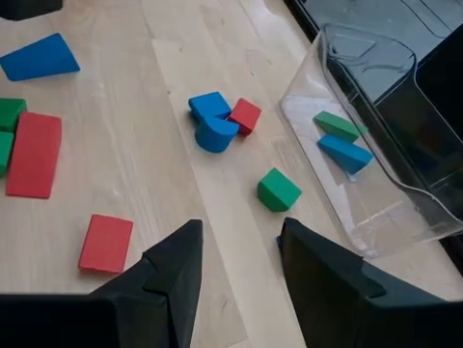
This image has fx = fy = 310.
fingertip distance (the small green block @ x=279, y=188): 20.4 cm
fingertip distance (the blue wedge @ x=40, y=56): 28.3 cm
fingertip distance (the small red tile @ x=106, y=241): 14.3 cm
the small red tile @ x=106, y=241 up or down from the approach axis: down
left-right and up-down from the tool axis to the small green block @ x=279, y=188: 5.0 cm to the right; 6.4 cm down
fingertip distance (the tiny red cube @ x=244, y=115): 25.1 cm
